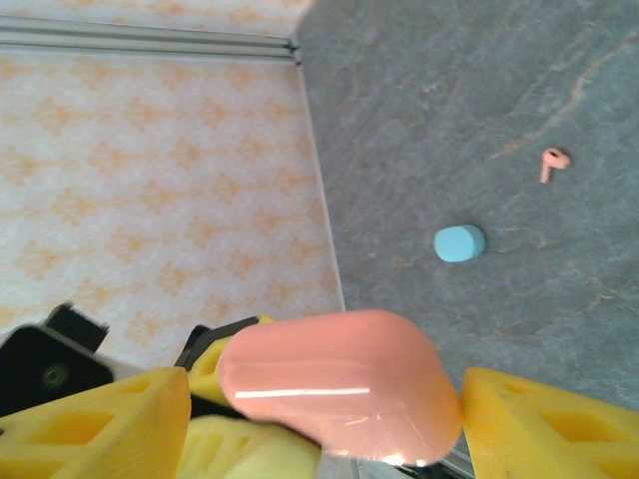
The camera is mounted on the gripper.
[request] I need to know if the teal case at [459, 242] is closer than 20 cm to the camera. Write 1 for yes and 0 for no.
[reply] 0
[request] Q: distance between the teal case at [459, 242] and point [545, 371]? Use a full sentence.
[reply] The teal case at [459, 242] and point [545, 371] sit about 16.0 cm from each other.
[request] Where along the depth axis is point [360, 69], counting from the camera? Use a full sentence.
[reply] From where the picture was taken, point [360, 69] is about 57.1 cm away.
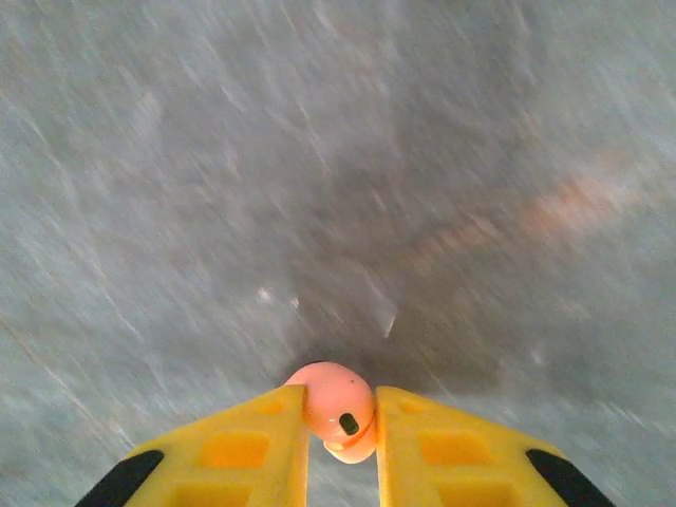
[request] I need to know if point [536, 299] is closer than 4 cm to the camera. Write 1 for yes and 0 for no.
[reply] 0
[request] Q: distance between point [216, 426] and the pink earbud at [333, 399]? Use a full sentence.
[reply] Point [216, 426] and the pink earbud at [333, 399] sit about 2.5 cm from each other.
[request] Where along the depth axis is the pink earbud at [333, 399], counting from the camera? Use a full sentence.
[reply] From where the picture was taken, the pink earbud at [333, 399] is about 8.7 cm away.
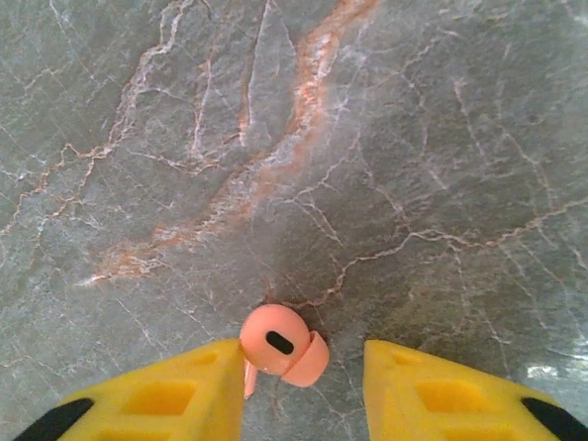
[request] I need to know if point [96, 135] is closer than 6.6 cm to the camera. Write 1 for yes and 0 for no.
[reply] 0
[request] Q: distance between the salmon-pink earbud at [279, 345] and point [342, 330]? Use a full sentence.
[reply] The salmon-pink earbud at [279, 345] and point [342, 330] sit about 1.6 cm from each other.
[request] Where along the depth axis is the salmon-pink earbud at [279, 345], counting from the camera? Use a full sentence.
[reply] From where the picture was taken, the salmon-pink earbud at [279, 345] is about 8.9 cm away.
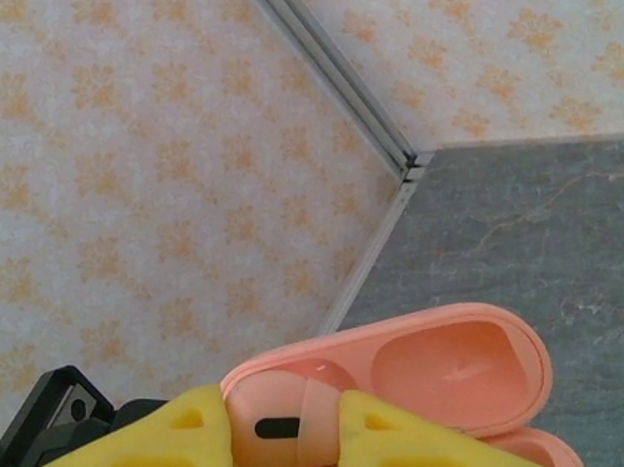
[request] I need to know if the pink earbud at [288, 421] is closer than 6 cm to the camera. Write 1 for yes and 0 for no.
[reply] 0
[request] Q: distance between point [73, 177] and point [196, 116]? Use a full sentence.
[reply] Point [73, 177] and point [196, 116] sit about 16.8 cm from each other.
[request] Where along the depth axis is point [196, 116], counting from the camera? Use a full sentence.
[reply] From where the picture was taken, point [196, 116] is about 70.4 cm away.
